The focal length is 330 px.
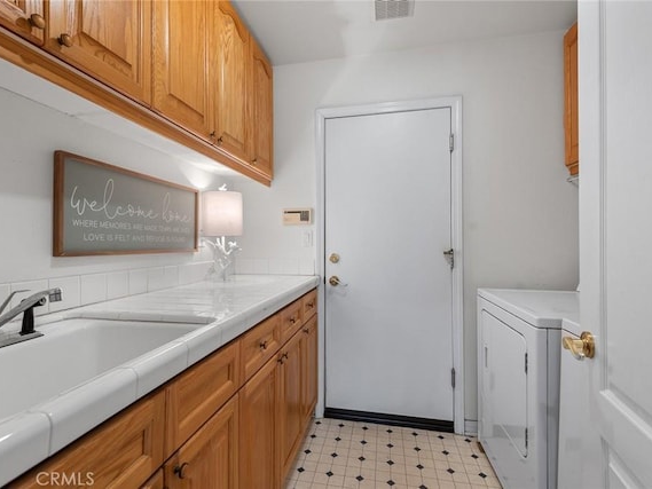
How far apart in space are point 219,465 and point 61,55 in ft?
3.72

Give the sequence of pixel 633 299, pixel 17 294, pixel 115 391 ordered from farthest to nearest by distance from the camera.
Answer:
pixel 17 294 → pixel 633 299 → pixel 115 391

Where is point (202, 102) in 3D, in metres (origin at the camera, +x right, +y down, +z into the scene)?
(-0.53, -0.60, 1.38)

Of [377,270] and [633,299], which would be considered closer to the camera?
[633,299]

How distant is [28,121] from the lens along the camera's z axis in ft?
3.18

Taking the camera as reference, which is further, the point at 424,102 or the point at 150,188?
the point at 424,102

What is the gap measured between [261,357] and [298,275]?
3.52 ft

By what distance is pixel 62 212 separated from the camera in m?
1.07

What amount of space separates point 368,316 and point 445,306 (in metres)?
0.49

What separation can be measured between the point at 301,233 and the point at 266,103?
2.95ft

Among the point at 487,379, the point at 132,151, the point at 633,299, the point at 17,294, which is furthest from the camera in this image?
the point at 487,379

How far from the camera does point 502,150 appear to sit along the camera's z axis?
206 cm

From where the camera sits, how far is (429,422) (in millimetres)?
2118

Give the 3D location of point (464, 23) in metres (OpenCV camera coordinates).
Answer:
(0.80, -1.28, 1.94)

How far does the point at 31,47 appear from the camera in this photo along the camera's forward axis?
725 mm

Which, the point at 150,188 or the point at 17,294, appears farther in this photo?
the point at 150,188

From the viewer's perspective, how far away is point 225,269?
1958mm

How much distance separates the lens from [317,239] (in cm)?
226

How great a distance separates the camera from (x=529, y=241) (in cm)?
203

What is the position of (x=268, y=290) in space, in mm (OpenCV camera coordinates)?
(-276, 219, 1562)

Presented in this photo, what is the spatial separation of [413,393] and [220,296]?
4.80ft

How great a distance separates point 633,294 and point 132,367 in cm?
96

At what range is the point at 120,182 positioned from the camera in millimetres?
1307
